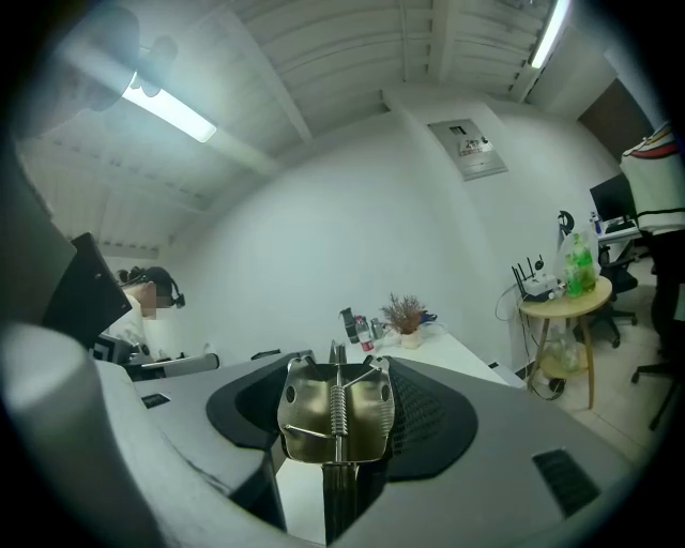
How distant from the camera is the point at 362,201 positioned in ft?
4.64

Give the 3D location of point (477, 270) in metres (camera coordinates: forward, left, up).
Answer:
(1.120, -1.171, 0.025)

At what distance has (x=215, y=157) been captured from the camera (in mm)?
1458

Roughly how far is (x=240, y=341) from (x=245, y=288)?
631 mm

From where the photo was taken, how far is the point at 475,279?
44.23 inches

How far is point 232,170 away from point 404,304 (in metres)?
2.54

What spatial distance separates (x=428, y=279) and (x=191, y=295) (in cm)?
303.1

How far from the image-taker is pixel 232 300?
1680 mm

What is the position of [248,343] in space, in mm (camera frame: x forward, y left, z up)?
(1582, 1002, -777)

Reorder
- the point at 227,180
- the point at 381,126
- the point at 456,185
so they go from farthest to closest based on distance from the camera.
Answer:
the point at 227,180 > the point at 381,126 > the point at 456,185

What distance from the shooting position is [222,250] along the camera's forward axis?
5.866 ft

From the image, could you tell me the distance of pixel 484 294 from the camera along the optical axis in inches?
42.90

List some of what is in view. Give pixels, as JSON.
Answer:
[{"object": "clip", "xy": [335, 416]}]

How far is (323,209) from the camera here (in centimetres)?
150.0

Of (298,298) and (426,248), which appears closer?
(426,248)

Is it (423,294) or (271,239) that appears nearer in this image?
(423,294)

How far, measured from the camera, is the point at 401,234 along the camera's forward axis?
1.31m

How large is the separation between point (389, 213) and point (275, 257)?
1.18 metres
